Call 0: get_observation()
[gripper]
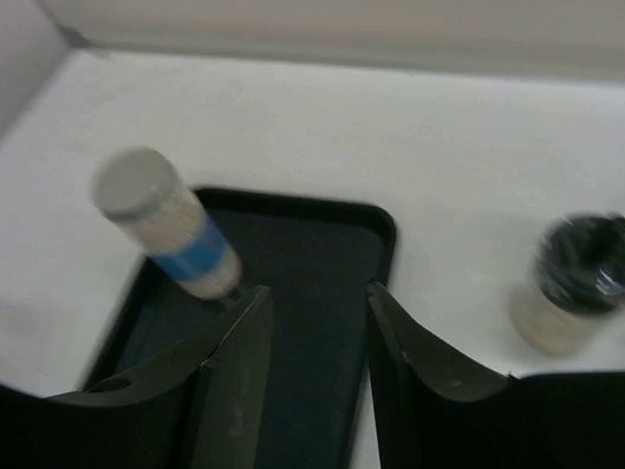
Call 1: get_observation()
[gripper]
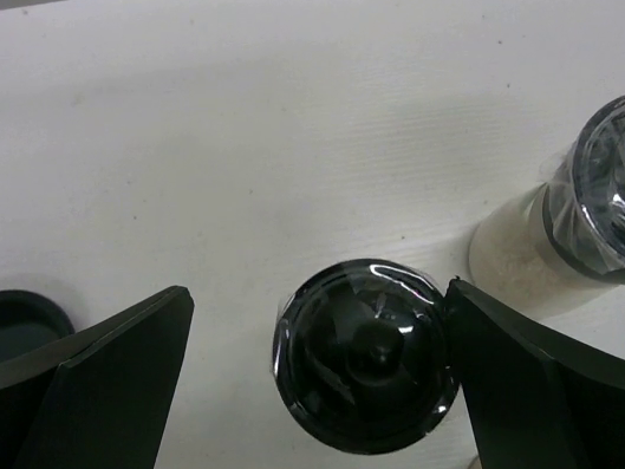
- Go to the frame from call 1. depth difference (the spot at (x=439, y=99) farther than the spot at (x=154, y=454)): 16.6 cm.
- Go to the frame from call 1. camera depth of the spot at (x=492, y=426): 10.6 cm.
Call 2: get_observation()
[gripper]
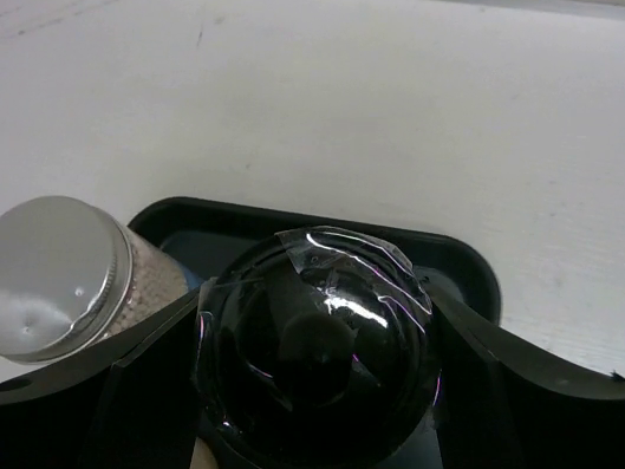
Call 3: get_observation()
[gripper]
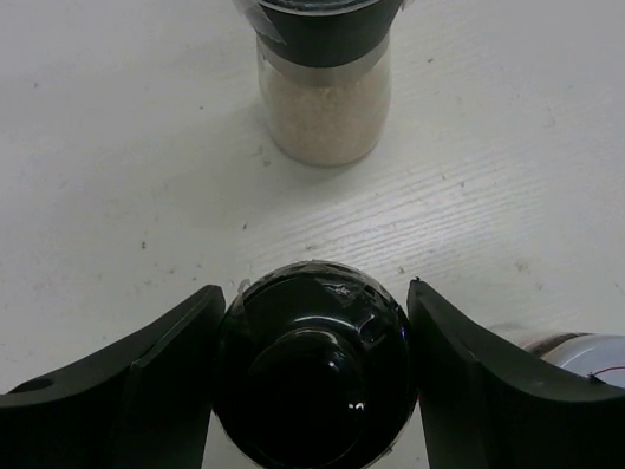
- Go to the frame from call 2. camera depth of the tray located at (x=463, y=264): 26.9 cm.
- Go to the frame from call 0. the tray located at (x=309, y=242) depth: 45.0 cm.
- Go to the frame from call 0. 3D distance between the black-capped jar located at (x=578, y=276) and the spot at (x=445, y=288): 13.8 cm.
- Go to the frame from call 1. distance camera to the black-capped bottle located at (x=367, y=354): 12.8 cm.
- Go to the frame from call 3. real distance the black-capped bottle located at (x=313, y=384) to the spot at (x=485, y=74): 21.3 cm.
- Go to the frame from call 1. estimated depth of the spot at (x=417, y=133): 28.2 cm.
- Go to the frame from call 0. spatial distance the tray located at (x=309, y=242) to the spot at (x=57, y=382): 26.5 cm.
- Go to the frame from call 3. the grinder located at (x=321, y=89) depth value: 17.0 cm.
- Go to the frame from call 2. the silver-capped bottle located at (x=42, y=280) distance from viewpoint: 15.9 cm.
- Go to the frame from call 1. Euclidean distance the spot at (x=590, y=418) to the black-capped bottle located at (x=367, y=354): 6.9 cm.
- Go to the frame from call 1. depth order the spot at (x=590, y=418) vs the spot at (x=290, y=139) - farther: The spot at (x=290, y=139).
